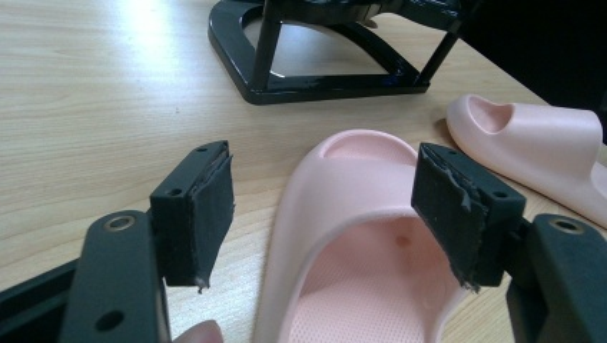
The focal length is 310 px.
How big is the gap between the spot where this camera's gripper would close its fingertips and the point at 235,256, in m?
0.107

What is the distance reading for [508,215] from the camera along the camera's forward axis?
72 millimetres

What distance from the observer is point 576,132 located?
0.987 feet

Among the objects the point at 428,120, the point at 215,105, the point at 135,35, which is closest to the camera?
the point at 215,105

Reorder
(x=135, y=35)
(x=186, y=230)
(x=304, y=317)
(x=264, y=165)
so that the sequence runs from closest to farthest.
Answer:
(x=186, y=230) < (x=304, y=317) < (x=264, y=165) < (x=135, y=35)

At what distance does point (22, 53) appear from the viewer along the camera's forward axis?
0.244 meters

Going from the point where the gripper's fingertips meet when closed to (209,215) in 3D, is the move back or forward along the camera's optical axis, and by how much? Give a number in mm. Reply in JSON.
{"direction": "back", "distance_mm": 22}

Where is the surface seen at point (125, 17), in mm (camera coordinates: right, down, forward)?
(-187, -162, 324)

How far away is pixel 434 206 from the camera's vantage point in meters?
0.096

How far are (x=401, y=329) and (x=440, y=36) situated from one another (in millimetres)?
622

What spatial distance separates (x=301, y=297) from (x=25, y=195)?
167mm

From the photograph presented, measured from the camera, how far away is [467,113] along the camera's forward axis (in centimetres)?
33.4

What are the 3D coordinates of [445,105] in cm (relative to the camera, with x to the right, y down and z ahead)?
(19.2, -9.0, 41.8)

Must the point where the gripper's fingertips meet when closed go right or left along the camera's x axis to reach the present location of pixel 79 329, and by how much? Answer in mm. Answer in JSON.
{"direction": "left", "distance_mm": 39}

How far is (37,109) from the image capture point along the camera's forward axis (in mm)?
214

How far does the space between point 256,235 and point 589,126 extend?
333 millimetres

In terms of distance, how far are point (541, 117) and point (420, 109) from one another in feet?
0.406

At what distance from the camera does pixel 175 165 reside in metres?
0.218

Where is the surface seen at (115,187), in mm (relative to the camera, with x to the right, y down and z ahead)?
(-117, 10, 193)

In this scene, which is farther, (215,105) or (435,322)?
(215,105)

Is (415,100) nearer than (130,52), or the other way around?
(130,52)

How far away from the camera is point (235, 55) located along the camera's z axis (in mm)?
316

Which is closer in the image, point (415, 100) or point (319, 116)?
point (319, 116)

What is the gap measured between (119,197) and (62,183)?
0.110 ft

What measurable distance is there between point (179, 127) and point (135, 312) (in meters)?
0.213

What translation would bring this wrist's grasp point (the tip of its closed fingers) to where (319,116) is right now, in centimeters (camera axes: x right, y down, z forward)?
(1.2, -5.1, 20.2)

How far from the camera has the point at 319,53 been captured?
40.1 centimetres
